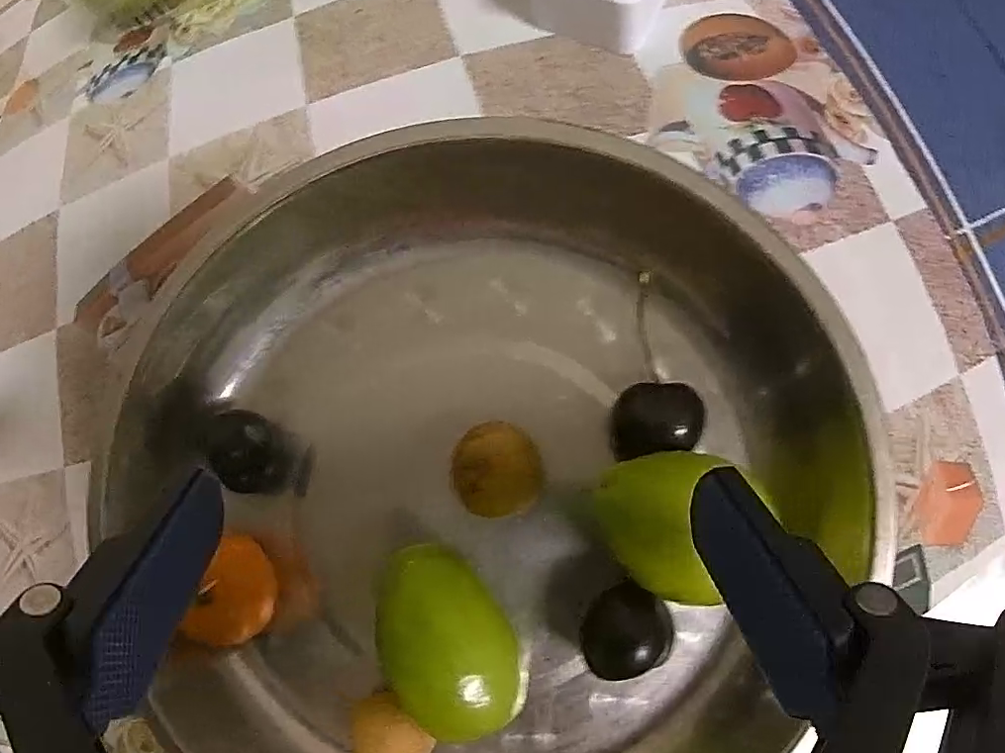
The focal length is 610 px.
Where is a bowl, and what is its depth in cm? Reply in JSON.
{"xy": [419, 283], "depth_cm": 20.1}
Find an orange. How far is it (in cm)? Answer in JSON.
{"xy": [233, 610], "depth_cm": 15.1}
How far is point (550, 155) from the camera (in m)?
0.179
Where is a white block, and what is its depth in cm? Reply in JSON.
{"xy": [579, 2], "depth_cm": 21.0}
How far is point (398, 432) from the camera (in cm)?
18.7
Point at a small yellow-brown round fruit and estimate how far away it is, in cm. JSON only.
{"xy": [496, 466], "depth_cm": 15.6}
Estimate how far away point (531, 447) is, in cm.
16.2
